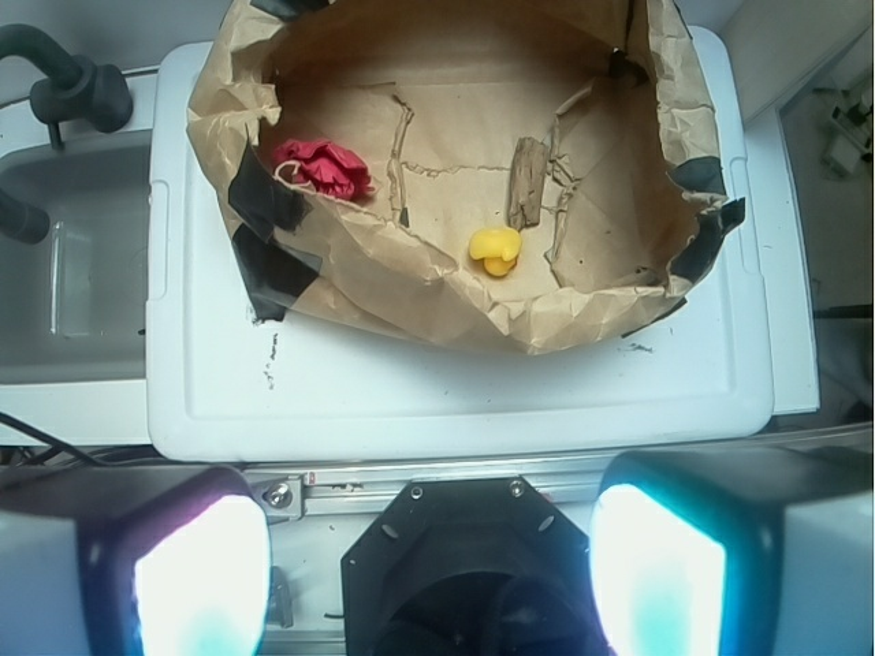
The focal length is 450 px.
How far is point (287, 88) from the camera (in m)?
0.322
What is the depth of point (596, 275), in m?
0.297
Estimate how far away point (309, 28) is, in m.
0.290
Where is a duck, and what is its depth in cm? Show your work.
Pixel: (492, 249)
Edge pixels: (469, 252), (520, 252)
Span in the image = 520 − 469 = 51 px
True span ≈ 3.2 cm
Distance from the camera = focal length × true span ÷ span in the image = 450 × 3.2 ÷ 51 = 28.2 cm
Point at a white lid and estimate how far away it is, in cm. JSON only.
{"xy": [451, 384], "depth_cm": 29.6}
